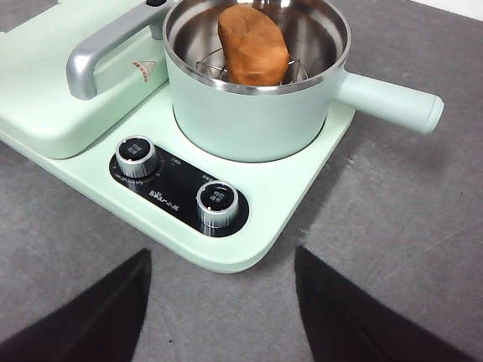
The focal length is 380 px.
the orange-brown wrinkled potato offset from fingertips - Right by 2.9 cm, then up by 4.8 cm, then forward by 22.4 cm
horizontal and vertical fingertip correction for the handle located at (150, 13) - Left by 6.7 cm, then up by 8.0 cm
gripper advance to level with the handle located at (150, 13) - 28.2 cm
